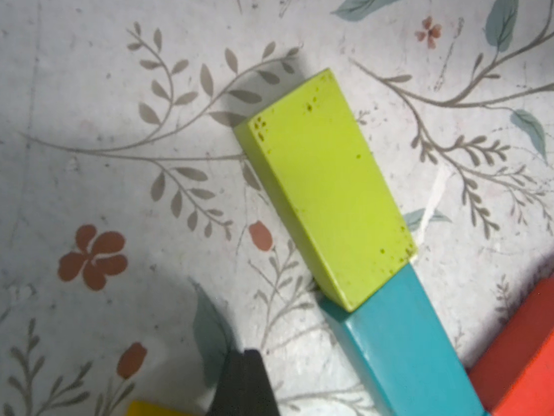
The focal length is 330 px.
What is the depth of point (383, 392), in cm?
10.0
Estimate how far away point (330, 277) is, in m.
0.094
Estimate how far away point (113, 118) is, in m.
0.091
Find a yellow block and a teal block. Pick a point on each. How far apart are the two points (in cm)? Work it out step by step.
Yellow block: at (305, 145), depth ≈ 9.1 cm
Teal block: at (394, 340), depth ≈ 10.1 cm
Gap in the image plane ≈ 6.1 cm
Depth gap = 10.1 - 9.1 = 1.0 cm
Straight-line distance = √(gap in the image plane² + depth gap²) = √(6.1² + 1.0²) = 6.2 cm
